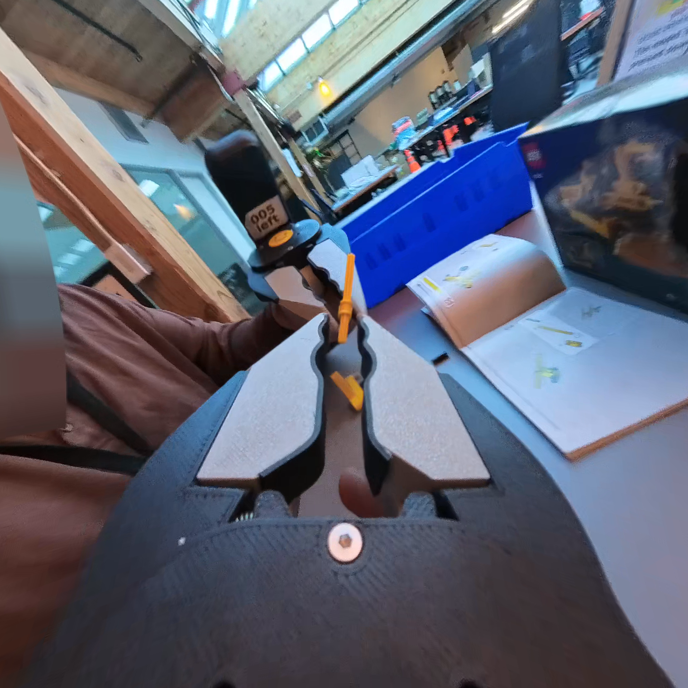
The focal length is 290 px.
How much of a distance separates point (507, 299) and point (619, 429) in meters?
0.13

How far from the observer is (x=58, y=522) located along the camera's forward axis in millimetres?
226

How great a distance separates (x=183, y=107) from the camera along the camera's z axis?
436.6 centimetres

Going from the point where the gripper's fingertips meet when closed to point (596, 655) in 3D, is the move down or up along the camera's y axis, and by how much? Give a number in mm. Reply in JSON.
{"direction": "down", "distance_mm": 56}

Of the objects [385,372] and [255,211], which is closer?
[385,372]

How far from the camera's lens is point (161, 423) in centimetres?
34.0

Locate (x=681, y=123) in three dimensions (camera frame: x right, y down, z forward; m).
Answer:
(0.139, -0.091, 0.119)

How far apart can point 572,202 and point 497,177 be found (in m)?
0.19

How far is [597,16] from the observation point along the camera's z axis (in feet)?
10.36

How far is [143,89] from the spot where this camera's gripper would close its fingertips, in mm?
5741

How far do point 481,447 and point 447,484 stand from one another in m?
0.01

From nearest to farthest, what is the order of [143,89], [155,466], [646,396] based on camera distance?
1. [155,466]
2. [646,396]
3. [143,89]

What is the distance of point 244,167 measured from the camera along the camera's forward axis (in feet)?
0.74

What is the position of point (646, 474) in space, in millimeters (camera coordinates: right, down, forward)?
(136, 58, 130)

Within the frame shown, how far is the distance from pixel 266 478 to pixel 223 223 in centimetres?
534.8

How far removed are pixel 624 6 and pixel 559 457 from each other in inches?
13.25

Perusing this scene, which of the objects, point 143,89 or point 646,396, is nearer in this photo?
point 646,396

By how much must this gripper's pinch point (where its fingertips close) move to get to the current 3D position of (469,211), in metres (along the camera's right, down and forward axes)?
(0.168, -0.164, 0.233)

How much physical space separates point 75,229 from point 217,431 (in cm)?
407.6

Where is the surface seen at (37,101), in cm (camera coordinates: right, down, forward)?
(-85.8, -67.6, 80.7)

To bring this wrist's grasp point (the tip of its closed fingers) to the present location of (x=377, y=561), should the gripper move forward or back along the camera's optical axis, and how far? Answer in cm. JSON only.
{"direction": "back", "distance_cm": 10.5}

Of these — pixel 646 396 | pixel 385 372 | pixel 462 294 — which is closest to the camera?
pixel 385 372

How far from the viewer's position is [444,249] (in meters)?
0.41

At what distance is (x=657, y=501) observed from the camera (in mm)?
122

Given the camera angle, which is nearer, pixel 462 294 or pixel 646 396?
pixel 646 396

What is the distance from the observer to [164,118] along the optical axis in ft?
14.55

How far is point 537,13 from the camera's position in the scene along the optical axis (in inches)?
39.76
